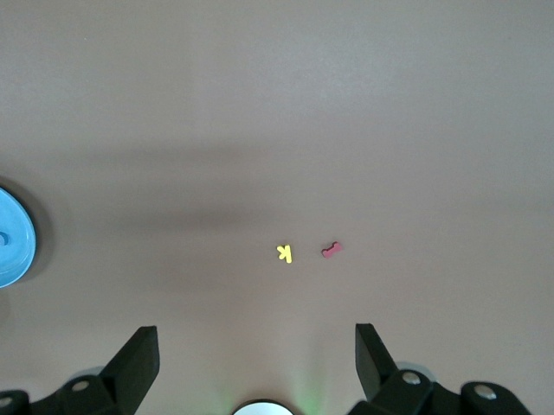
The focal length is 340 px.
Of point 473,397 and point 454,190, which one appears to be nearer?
point 473,397

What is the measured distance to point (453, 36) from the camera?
0.496 m

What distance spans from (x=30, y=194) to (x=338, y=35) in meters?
0.549

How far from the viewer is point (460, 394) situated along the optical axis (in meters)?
0.101

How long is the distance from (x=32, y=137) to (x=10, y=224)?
0.154 meters

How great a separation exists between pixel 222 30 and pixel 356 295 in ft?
1.629

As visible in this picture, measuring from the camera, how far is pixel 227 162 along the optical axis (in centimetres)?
54.0

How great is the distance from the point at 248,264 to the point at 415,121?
0.365 m

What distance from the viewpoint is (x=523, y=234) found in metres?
0.595

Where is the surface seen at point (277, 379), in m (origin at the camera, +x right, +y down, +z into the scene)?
(-0.003, 0.347, 0.675)

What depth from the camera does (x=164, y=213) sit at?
1.842 feet

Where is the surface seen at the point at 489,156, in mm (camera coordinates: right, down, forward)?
(349, -86, 551)

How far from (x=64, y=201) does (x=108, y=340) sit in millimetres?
278

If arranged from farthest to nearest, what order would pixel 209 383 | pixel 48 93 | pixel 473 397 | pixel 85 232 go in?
pixel 209 383 > pixel 85 232 > pixel 48 93 > pixel 473 397

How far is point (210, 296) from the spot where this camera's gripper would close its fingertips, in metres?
0.474

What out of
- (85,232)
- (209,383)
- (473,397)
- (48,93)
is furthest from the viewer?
(209,383)

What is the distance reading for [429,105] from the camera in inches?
20.63

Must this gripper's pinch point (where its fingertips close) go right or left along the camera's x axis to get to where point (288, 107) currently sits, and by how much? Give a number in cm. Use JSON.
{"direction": "right", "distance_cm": 2.6}

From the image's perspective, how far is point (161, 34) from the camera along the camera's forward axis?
19.00 inches

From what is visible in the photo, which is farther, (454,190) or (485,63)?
(454,190)

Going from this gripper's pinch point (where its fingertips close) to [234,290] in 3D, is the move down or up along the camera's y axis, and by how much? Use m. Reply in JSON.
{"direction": "down", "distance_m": 0.090}

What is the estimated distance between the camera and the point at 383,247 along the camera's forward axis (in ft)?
1.949

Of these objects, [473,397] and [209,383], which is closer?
[473,397]

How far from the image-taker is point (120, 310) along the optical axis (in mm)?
615

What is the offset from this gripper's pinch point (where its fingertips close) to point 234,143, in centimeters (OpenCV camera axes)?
(-6.0, -16.3, 36.8)

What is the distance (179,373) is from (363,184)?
0.510 metres

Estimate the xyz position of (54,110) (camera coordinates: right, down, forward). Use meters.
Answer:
(-0.344, -0.151, 0.508)
